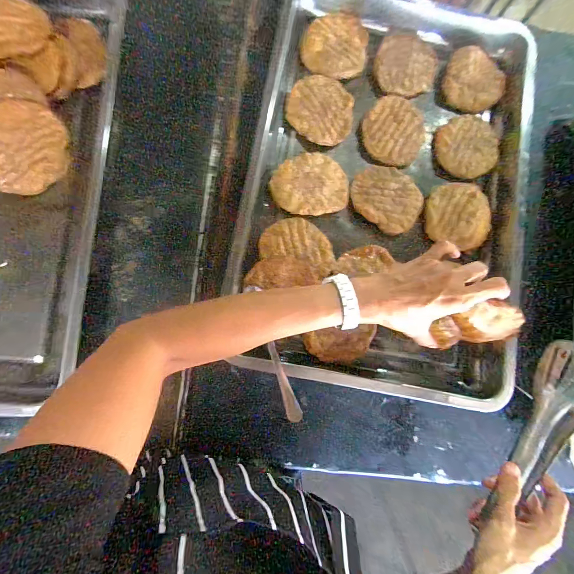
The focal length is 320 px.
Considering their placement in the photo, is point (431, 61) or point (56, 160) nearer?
point (56, 160)

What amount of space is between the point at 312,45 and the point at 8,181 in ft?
1.570

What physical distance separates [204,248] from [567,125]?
604 mm

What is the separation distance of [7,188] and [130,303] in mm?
217

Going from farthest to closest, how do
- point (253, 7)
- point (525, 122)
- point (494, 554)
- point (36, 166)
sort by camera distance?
point (253, 7) > point (525, 122) > point (36, 166) > point (494, 554)

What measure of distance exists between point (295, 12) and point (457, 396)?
0.595 metres

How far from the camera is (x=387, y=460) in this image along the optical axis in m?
0.458

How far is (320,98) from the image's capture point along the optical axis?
50.6cm

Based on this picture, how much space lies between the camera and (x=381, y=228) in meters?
0.484

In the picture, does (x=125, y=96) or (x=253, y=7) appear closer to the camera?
(x=125, y=96)

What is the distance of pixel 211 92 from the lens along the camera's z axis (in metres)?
0.499

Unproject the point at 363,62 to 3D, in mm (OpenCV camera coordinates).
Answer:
(116, -344, 521)

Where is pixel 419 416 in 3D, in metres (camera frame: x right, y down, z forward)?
(0.189, 0.188, 0.465)

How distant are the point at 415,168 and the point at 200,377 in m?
0.441

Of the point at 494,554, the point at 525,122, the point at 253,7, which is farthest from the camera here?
the point at 253,7

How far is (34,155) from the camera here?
1.381 feet

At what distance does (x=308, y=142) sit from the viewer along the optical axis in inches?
19.69

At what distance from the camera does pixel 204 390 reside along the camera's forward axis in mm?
439

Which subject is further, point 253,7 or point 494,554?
point 253,7

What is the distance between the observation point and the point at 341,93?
1.670 feet

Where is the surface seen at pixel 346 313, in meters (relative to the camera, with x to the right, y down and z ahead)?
(0.056, 0.026, 0.310)

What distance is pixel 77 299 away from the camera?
37.7cm

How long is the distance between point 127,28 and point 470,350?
0.652 meters
